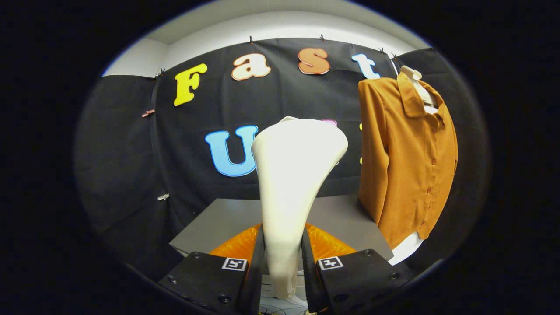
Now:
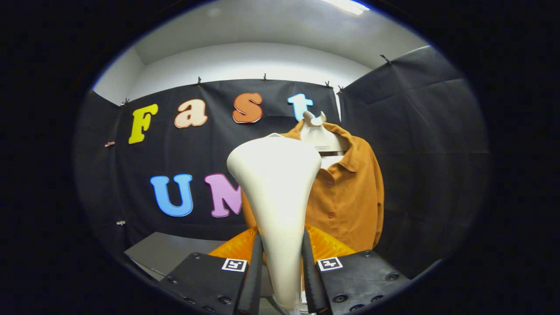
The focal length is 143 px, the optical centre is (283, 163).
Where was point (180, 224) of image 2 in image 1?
[240, 185]
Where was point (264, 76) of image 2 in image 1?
[321, 36]
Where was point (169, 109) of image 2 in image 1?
[222, 65]
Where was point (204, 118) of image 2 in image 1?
[268, 69]
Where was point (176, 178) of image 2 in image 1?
[238, 131]
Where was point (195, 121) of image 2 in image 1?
[257, 72]
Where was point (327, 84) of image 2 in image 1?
[381, 50]
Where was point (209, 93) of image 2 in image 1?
[267, 49]
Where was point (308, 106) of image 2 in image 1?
[371, 66]
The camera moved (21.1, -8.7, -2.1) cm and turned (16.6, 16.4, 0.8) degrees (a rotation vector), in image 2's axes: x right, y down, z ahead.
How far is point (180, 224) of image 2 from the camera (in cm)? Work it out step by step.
In image 1: (240, 185)
Lens distortion: too large to triangulate
Depth ≈ 68.8 cm
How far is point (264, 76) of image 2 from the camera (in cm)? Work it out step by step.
In image 1: (321, 36)
Lens distortion: too large to triangulate
Depth ≈ 96.6 cm
